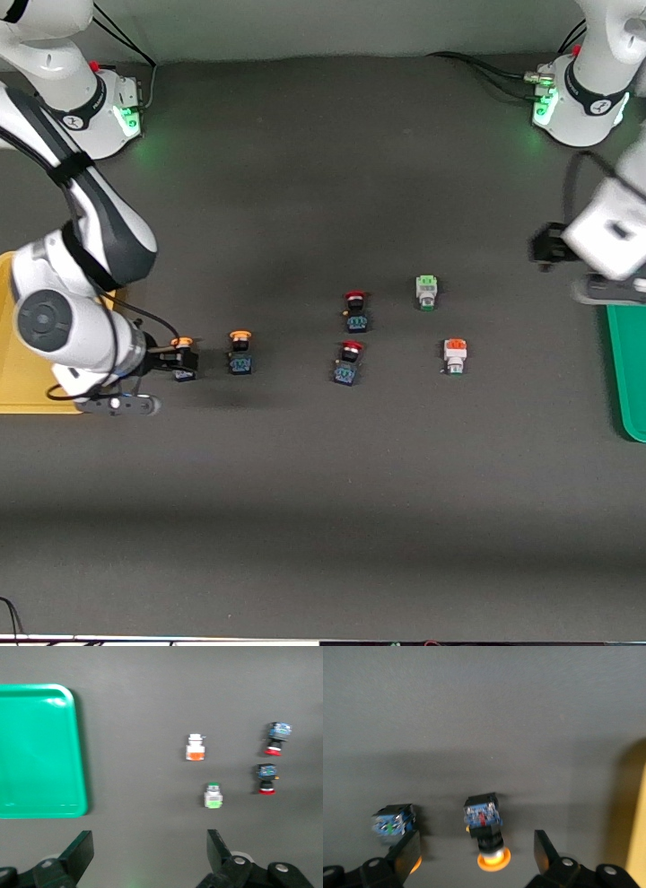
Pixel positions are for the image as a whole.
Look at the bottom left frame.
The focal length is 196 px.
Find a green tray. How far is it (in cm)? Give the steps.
Position in the image: (40, 752)
Edge pixels: (44, 684), (44, 818)
Size in the image = 818 - 684 = 134 px
True size ≈ 33.9 cm
Distance from the camera = focal length * true size / size in the image = 196 * 33.9 / 134 = 49.6 cm
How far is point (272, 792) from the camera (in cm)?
48.6
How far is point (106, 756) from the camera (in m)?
0.502
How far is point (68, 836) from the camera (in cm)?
56.5
